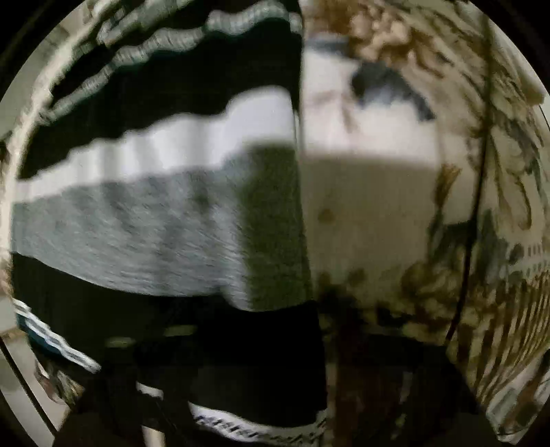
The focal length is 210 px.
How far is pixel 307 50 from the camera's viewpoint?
4.28 inches

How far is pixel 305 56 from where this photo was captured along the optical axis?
0.11 meters

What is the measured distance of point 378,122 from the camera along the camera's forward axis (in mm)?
112

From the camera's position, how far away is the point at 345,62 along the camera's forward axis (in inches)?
4.30

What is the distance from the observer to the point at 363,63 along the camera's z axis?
0.11m

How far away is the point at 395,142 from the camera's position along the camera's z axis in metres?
0.11

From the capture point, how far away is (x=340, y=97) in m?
0.11

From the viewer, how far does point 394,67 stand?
10.8cm

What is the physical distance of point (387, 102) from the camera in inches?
4.36
